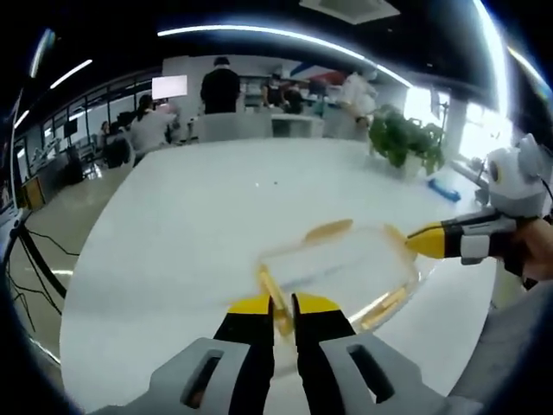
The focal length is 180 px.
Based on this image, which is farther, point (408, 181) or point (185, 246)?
point (408, 181)

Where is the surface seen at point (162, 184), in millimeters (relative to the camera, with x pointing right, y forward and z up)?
(-373, 485, 78)

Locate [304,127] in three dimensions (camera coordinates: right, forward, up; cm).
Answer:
(38.9, 291.9, 140.3)

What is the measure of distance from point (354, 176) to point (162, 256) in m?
0.625

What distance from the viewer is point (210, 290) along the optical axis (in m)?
0.231

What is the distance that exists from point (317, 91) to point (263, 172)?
14.645ft

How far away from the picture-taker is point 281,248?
30.8 centimetres

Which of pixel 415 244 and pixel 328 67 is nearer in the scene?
pixel 415 244

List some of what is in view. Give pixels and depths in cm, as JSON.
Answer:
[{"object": "bright screen", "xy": [169, 86], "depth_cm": 186.0}]

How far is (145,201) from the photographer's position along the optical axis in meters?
0.402

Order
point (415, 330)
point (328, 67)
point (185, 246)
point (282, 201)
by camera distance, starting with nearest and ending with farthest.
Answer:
point (415, 330), point (185, 246), point (282, 201), point (328, 67)

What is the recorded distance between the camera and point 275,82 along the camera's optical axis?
12.486 ft

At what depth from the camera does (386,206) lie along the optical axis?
46.0 centimetres

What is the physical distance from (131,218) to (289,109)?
155.69 inches

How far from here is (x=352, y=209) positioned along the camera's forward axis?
43.1 cm

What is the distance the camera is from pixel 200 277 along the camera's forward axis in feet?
0.807

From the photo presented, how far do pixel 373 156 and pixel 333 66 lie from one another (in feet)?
14.125

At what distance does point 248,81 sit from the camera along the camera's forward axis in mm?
3730
